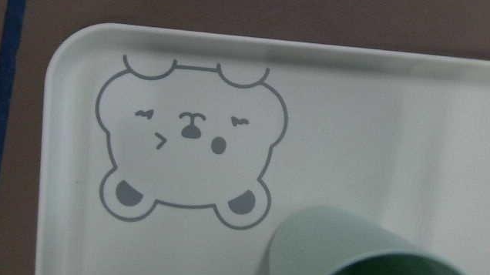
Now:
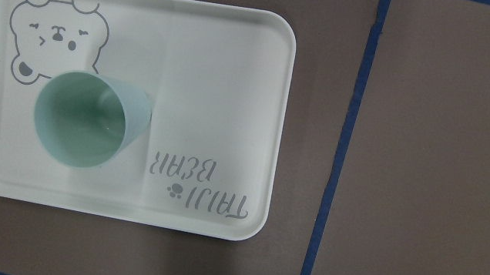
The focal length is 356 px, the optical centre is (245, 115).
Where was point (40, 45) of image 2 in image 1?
[157, 148]
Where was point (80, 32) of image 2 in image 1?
[234, 121]
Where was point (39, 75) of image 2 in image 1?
[157, 203]
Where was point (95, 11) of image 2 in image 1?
[262, 82]
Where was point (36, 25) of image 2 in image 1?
[149, 113]
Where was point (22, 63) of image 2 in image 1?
[123, 183]
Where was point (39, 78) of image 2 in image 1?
[157, 207]
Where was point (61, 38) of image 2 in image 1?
[197, 134]
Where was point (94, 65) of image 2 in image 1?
[261, 178]
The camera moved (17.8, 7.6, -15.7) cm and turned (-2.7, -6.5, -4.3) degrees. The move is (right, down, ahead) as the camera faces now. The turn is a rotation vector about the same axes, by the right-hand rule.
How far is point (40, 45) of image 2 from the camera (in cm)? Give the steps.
Same point in image 1: (157, 148)
Lens distortion: small
With the camera's turn undone = (157, 148) rotated by (2.7, 6.5, 4.3) degrees = (197, 126)
Shift in x = 197 - 40 = 157 px
Pixels from centre = 197 - 245 = -48 px
Depth = (focal length × move right - pixels from centre × move ahead) / shift = (356 × 17.8 - (-48) × (-15.7)) / 157 = (6336.8 - 753.6) / 157 = 5583.2 / 157 = 35.6 cm
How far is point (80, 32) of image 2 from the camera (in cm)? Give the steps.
Same point in image 1: (234, 121)
Lens distortion: small
With the camera's turn undone = (234, 121) rotated by (2.7, 6.5, 4.3) degrees = (275, 105)
Shift in x = 275 - 80 = 195 px
Pixels from centre = 275 - 245 = 30 px
Depth = (focal length × move right - pixels from centre × move ahead) / shift = (356 × 17.8 - 30 × (-15.7)) / 195 = (6336.8 - (-471)) / 195 = 6807.8 / 195 = 34.9 cm
